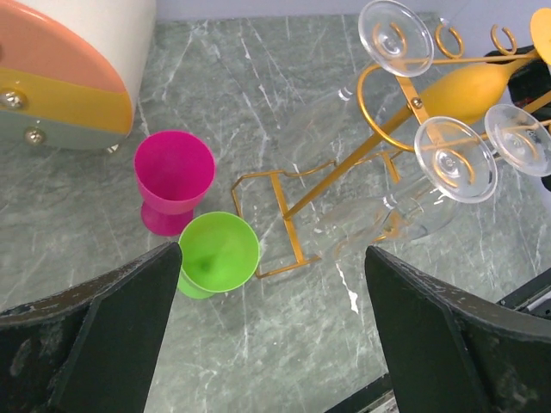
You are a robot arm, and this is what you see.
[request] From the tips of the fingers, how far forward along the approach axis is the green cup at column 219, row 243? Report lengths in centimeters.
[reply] 15.3 centimeters
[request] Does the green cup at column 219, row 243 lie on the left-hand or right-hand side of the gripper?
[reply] left
